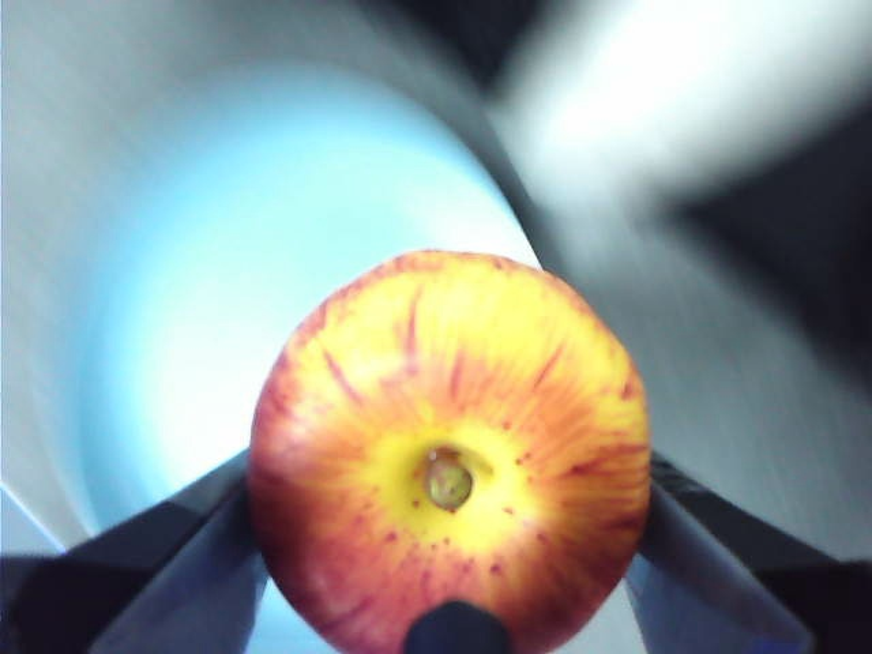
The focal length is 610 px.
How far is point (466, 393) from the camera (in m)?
0.080
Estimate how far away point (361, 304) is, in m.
0.085
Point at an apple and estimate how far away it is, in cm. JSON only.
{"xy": [453, 448], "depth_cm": 8.6}
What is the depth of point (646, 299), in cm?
23.9
